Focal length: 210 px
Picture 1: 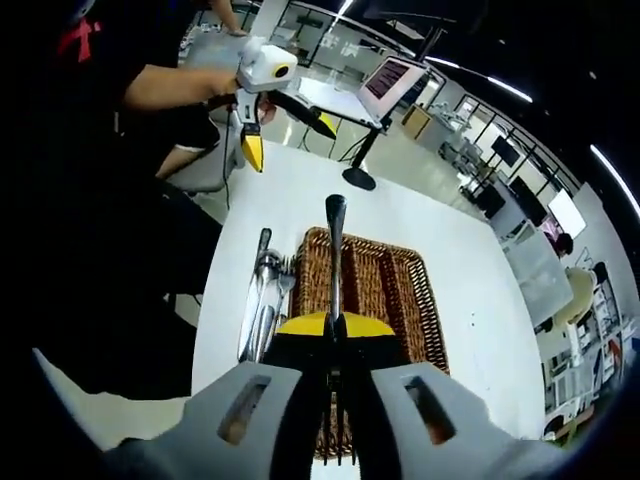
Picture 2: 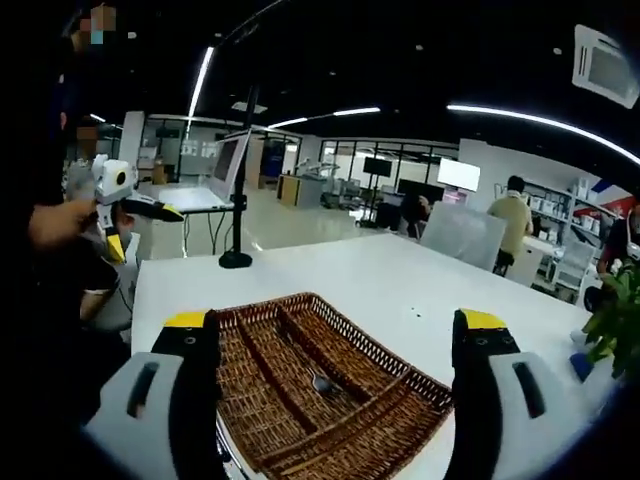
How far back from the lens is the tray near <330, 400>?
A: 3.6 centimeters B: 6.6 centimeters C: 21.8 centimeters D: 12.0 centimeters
C
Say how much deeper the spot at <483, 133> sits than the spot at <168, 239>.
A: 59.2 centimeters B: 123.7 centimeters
B
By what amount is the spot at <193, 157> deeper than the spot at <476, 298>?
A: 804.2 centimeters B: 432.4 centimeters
B
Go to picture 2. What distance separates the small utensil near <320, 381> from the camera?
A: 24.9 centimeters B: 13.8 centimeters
A
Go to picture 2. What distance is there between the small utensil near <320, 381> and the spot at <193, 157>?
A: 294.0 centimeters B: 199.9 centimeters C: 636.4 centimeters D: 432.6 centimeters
C
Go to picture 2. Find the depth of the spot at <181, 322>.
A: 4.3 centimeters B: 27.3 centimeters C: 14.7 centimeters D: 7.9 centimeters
D
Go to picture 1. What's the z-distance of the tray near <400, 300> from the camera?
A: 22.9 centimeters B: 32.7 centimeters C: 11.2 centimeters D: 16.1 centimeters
B
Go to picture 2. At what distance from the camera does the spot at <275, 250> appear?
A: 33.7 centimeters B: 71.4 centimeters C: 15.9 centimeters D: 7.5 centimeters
B
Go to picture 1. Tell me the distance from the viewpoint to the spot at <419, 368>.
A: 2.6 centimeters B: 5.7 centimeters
B
